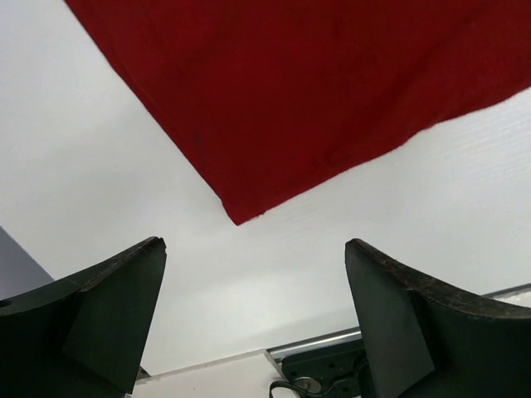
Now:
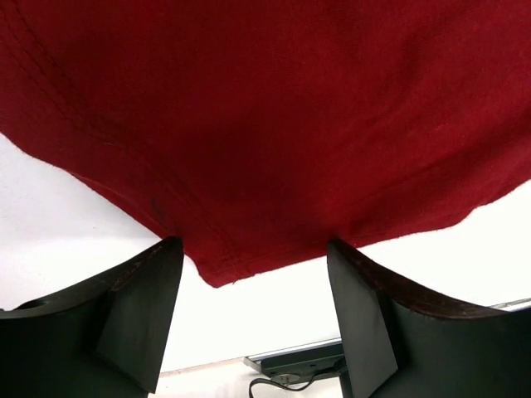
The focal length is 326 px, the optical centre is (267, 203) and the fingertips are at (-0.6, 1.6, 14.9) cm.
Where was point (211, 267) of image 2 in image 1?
[232, 201]
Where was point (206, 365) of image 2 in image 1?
[229, 358]
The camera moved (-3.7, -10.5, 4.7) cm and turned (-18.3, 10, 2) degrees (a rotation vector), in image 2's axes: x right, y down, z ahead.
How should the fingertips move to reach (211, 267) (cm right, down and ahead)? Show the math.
Same point in image 1: (232, 201)
Lens distortion: small
With the camera's turn undone = (232, 201) rotated by (18.3, -10, -2) degrees = (167, 93)
Parallax in y = 93 − 267 = -174 px
Pixels from centre = 93 − 203 = -110 px
Depth = (focal length × move down − pixels from centre × move ahead) ÷ parallax = (326 × (-10.5) − (-110) × 4.7) ÷ (-174) = (-3423 − (-517)) ÷ (-174) = -2906 ÷ (-174) = 16.7 cm
Right of the camera = (x − centre x) × depth ÷ focal length = (211 − 267) × 16.7 ÷ 326 = -2.9 cm
Down from the camera = (y − centre y) × depth ÷ focal length = (267 − 203) × 16.7 ÷ 326 = 3.3 cm
Offset = (right, down, depth) − fingertips = (-2.9, 3.3, 16.7) − (-0.6, 1.6, 14.9) = (-2.3, 1.7, 1.8) cm
Would closing now pinch that exact spot? no
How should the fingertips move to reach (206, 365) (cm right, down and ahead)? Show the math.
Same point in image 1: (229, 358)
Lens distortion: small
With the camera's turn undone = (229, 358) rotated by (18.3, -10, -2) degrees = (179, 249)
Parallax in y = 249 − 365 = -116 px
Pixels from centre = 249 − 203 = 46 px
Depth = (focal length × move down − pixels from centre × move ahead) ÷ parallax = (326 × (-10.5) − 46 × 4.7) ÷ (-116) = (-3423 − 216.2) ÷ (-116) = -3639.2 ÷ (-116) = 31.4 cm
Right of the camera ≈ -6.0 cm
Down from the camera ≈ 15.7 cm
Offset = (right, down, depth) − fingertips = (-6.0, 15.7, 31.4) − (-0.6, 1.6, 14.9) = (-5.4, 14.1, 16.5) cm
Would closing now pinch that exact spot? no
